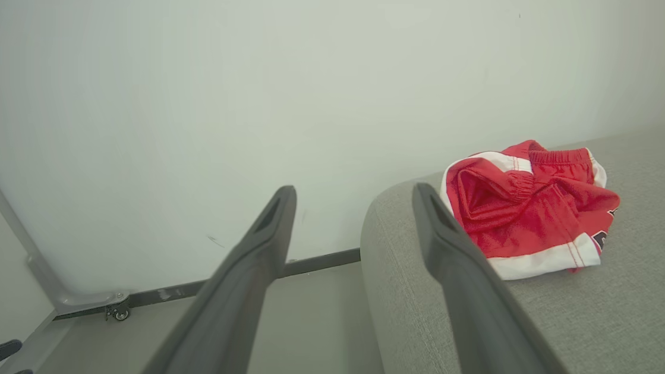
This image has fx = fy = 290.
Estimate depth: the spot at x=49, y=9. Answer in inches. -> ~24.9 in.
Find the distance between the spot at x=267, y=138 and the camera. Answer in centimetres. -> ~75.9 cm.
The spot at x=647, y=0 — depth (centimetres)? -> ~65.8 cm.
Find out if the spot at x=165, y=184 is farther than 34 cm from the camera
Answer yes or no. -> Yes.
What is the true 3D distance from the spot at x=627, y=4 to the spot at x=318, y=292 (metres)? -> ~1.048 m.
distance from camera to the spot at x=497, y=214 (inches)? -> ~11.9 in.
